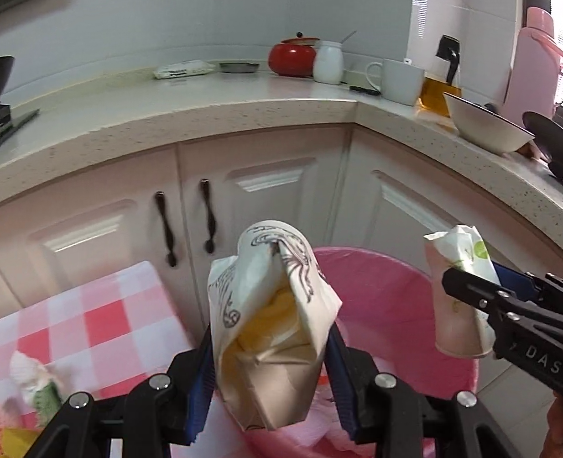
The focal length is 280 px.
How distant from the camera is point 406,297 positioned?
0.300 meters

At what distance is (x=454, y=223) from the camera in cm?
35.1

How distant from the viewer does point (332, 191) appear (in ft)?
1.732

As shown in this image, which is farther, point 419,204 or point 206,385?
point 419,204

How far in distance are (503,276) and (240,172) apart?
34.9 cm

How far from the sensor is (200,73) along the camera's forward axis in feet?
2.216

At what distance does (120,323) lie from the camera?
274 millimetres

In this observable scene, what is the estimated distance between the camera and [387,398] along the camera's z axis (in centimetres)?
6.5

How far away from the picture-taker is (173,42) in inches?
26.30

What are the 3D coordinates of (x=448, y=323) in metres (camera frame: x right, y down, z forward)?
(0.114, 0.060, 0.158)

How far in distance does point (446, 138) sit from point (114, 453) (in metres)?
0.494

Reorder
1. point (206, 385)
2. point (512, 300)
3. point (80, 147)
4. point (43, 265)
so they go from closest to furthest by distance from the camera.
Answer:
point (206, 385) < point (512, 300) < point (80, 147) < point (43, 265)

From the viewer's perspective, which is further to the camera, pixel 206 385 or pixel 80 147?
pixel 80 147

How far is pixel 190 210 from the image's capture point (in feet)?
1.262

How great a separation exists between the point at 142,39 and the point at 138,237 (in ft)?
2.165

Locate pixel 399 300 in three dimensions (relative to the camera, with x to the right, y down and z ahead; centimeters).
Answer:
(14.2, 8.3, 30.8)

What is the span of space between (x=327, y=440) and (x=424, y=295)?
7.36 inches

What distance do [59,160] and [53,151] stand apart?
0.013 meters

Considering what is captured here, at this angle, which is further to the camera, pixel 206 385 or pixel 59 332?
pixel 59 332

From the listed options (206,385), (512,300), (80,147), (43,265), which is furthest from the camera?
(43,265)

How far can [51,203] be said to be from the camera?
251 mm

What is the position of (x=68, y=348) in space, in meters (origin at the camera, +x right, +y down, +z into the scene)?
(-0.244, 0.129, 0.232)

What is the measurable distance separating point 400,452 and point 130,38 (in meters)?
0.935
